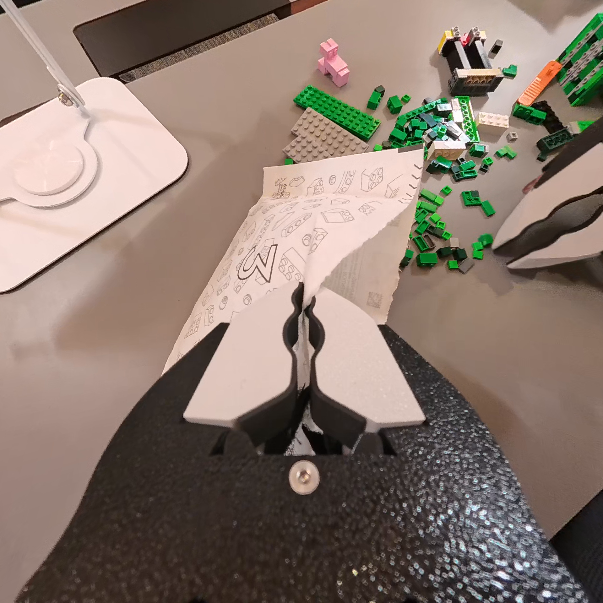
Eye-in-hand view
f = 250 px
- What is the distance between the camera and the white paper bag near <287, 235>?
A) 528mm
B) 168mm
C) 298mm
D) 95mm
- B
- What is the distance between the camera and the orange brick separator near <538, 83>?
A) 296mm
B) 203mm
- A
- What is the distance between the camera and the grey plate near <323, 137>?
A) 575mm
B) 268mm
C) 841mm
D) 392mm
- B
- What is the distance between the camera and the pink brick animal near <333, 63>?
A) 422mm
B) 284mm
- B
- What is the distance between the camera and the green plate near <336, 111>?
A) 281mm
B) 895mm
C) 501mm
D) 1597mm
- A
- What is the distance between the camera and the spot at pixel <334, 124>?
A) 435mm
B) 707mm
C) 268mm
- C
